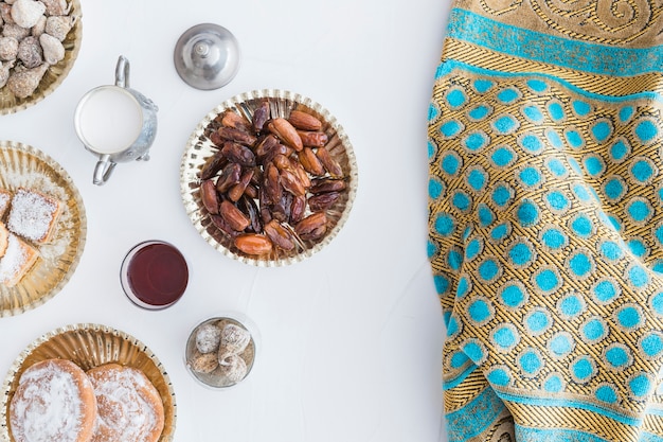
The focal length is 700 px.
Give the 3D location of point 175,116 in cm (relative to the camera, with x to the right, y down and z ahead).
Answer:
(-24, -16, 110)

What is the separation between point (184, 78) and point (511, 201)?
531mm

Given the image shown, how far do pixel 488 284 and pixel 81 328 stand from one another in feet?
2.00

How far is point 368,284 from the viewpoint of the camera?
1.11 m

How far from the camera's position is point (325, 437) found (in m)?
1.10

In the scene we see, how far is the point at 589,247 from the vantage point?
1.01m

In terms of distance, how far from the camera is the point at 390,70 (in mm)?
1128

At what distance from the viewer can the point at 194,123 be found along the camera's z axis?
3.61ft

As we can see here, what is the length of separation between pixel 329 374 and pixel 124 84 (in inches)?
21.3

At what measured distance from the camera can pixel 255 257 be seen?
107 centimetres

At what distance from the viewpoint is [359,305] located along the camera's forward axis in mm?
1106

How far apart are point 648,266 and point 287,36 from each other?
0.66 meters

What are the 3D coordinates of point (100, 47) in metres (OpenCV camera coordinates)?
(-0.36, -0.27, 1.10)

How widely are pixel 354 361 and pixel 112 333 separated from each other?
372mm

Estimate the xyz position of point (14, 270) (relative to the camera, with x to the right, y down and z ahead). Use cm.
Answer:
(-46, 7, 102)

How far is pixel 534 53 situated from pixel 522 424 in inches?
22.5

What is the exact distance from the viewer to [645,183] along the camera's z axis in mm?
1047

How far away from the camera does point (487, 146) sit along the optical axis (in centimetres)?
106
